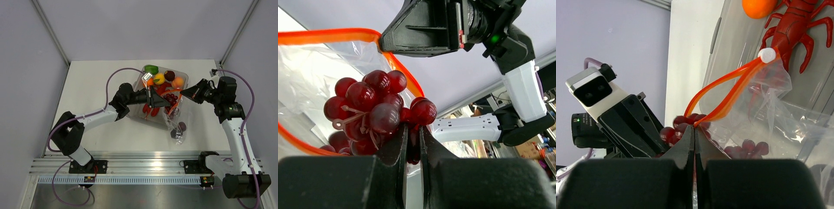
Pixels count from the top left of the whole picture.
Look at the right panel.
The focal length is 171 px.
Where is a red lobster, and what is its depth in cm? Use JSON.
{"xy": [792, 26], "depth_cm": 31.8}
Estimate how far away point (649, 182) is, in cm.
3.2
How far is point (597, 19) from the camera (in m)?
0.748
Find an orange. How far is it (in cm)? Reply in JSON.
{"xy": [757, 6], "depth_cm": 37.2}
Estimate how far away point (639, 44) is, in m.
0.855
